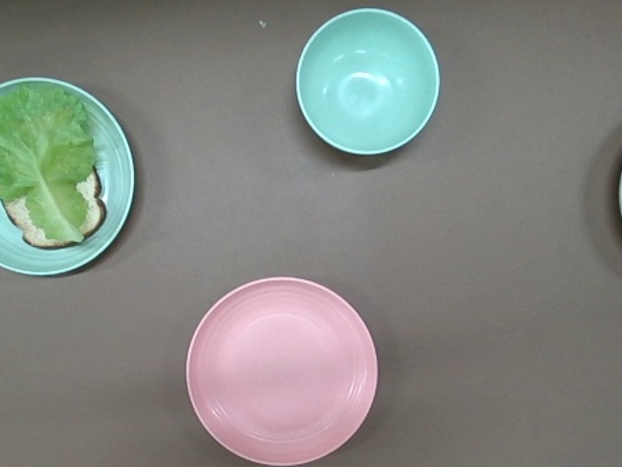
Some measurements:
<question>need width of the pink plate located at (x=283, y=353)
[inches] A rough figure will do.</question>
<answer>Roughly 8 inches.</answer>
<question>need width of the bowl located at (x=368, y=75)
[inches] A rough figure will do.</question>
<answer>Roughly 5 inches.</answer>
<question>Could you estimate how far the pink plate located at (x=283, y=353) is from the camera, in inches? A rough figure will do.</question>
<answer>That's 23 inches.</answer>
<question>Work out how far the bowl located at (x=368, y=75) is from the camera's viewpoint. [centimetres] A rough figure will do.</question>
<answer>55 centimetres or so.</answer>
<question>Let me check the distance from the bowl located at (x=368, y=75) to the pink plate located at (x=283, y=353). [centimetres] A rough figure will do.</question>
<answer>They're about 30 centimetres apart.</answer>
